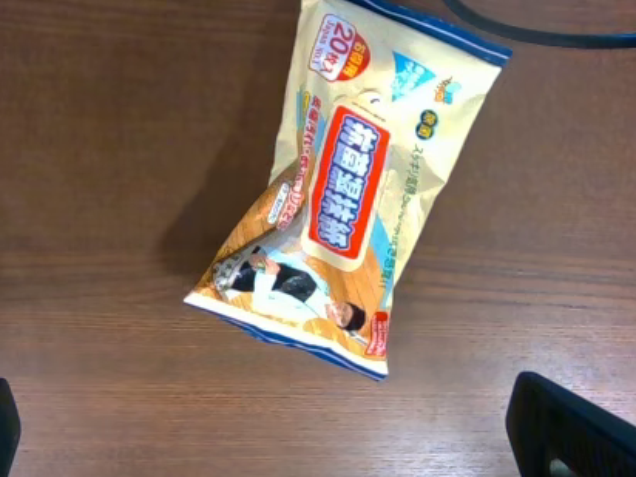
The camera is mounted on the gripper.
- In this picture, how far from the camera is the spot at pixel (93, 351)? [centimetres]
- 32 cm.
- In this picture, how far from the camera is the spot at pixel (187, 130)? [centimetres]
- 31 cm.
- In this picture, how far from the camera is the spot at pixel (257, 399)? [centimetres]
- 34 cm.
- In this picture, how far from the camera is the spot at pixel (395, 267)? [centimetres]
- 32 cm.
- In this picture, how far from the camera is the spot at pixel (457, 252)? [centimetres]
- 36 cm.
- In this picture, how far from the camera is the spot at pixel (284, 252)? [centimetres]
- 28 cm.
